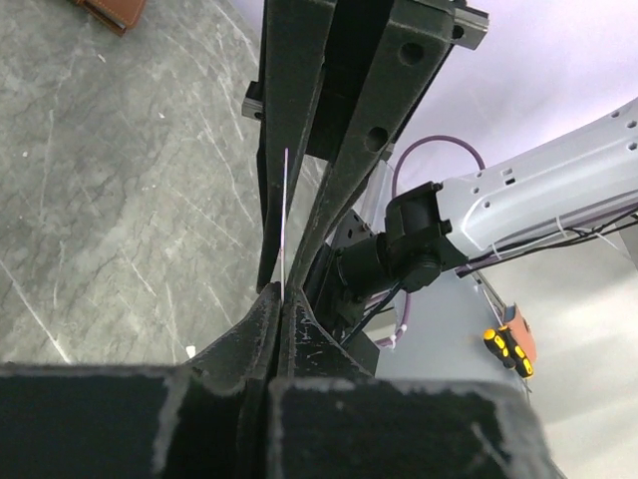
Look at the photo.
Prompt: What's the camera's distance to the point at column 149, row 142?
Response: 37.2 cm

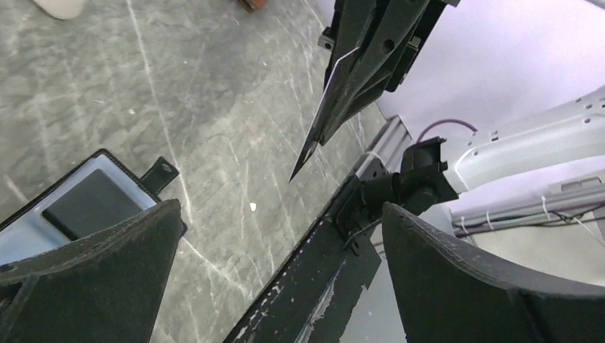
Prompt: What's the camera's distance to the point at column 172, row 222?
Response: 13.8 cm

